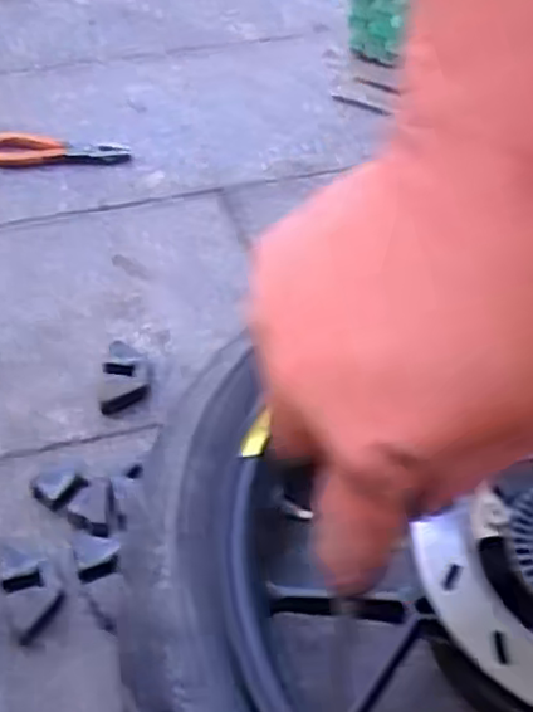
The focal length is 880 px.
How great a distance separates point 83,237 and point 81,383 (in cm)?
21.3

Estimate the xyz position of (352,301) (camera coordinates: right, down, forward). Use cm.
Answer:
(2.4, -1.5, 24.8)

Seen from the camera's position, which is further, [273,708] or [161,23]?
[161,23]

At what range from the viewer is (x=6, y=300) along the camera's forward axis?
851 mm

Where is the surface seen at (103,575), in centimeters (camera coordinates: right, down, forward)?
(-12.0, 16.1, 63.9)

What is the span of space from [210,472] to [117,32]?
2.874ft

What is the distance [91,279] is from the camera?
2.862 feet

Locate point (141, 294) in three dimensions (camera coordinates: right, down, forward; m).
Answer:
(-0.126, -0.061, 0.873)

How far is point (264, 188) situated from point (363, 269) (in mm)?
783

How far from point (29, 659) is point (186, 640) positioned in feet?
0.580

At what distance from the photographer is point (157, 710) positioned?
1.550 feet

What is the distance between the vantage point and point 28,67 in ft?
3.843

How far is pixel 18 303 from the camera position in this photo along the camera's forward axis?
2.782 feet

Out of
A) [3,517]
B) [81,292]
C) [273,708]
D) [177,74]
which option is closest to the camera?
[273,708]

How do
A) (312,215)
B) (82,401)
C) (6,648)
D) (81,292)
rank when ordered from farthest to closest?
(81,292) → (82,401) → (6,648) → (312,215)

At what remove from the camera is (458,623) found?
1.703ft

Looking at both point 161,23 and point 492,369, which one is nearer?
point 492,369

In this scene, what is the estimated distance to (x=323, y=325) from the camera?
252mm

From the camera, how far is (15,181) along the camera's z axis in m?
0.984

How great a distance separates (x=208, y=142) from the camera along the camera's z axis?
104.7 centimetres

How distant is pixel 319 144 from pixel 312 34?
1.031ft

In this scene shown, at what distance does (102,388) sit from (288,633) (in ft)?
0.890

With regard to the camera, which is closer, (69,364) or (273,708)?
(273,708)
